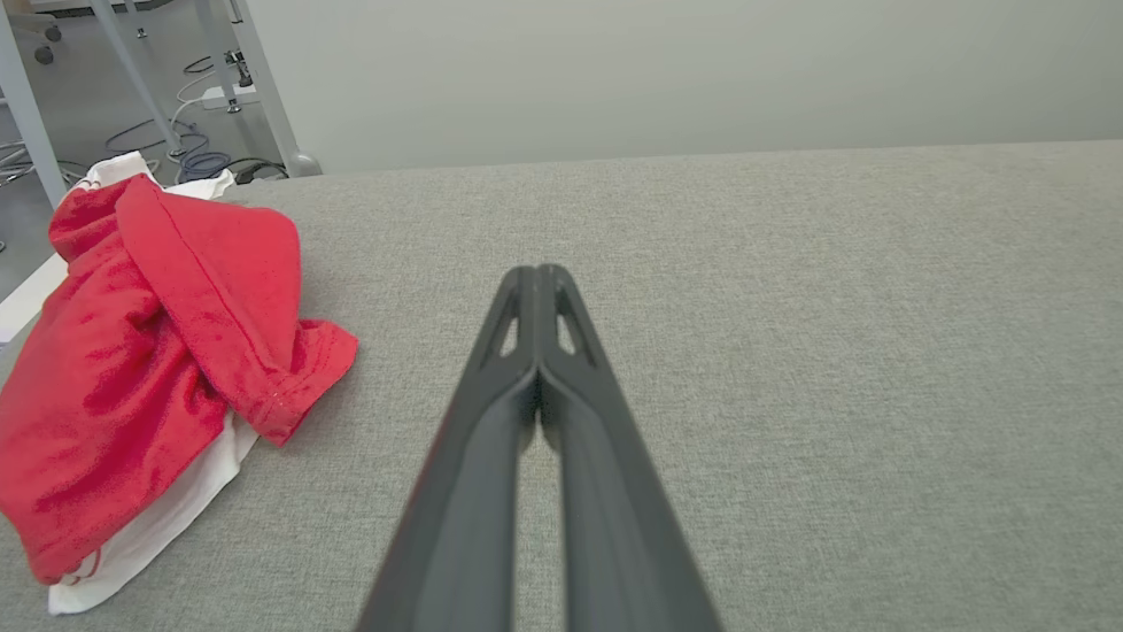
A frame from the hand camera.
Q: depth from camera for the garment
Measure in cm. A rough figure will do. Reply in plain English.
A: The garment lies at roughly 25 centimetres from the camera.
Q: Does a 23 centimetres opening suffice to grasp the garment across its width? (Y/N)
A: Y
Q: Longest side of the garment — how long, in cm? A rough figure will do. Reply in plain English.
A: The actual length of the garment is close to 18 centimetres.
